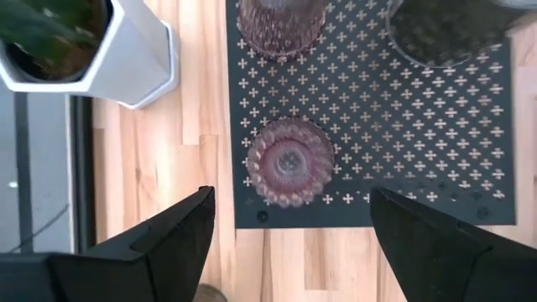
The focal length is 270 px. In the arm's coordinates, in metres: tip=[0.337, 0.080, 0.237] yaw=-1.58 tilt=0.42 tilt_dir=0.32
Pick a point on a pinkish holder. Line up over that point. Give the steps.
Pinkish holder: at (289, 162)
Going straight down, the gripper lands at: (298, 194)
Gap right in the image ~ -0.004 m
Gap up in the image ~ 0.016 m
Image right, in the arm's axes = (cos(yaw), sin(yaw)) = (cos(-1.58), sin(-1.58)) = (-0.009, -1.000)
Image up, in the arm's axes = (-sin(yaw), cos(yaw)) = (1.000, -0.009)
Move = gap right * image right + gap up * image up = -0.004 * (-0.009, -1.000) + 0.016 * (1.000, -0.009) = (0.016, 0.004) m
Goal = tip + move = (0.337, 0.080) + (0.016, 0.004) = (0.353, 0.084) m
Distance to move = sqrt(0.016**2 + 0.004**2) = 0.016 m
Lined up already (within 0.02 m)? 0.016 < 0.02, so yes
